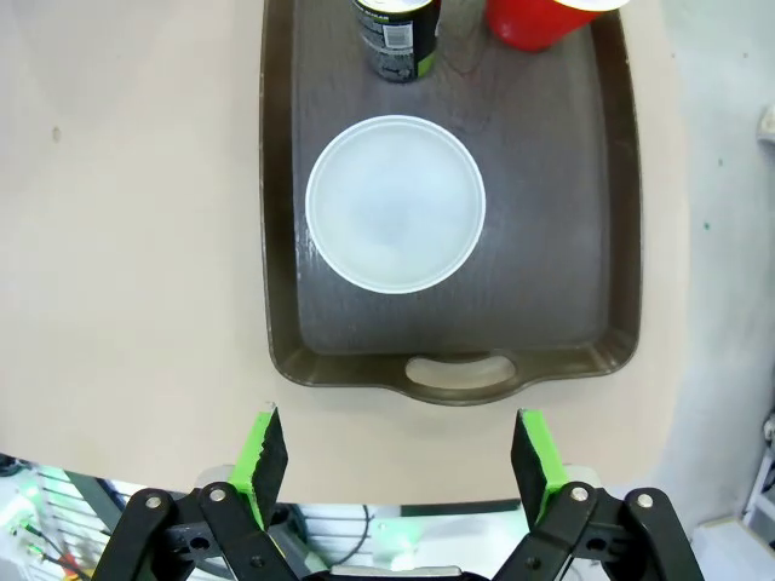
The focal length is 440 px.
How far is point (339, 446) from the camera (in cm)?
35.8
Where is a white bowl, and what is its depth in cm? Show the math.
Position in the image: (395, 203)
Endpoints: (395, 115), (395, 293)
Size in the image = 293 - 115 = 178 px
True size: about 11.8 cm
Depth = focal length * true size / size in the image = 440 * 11.8 / 178 = 29.2 cm
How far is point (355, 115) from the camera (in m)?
0.31
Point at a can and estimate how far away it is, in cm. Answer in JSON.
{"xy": [395, 36], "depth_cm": 22.3}
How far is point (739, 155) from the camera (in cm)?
112.3
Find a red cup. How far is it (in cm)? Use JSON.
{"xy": [534, 22], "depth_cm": 24.2}
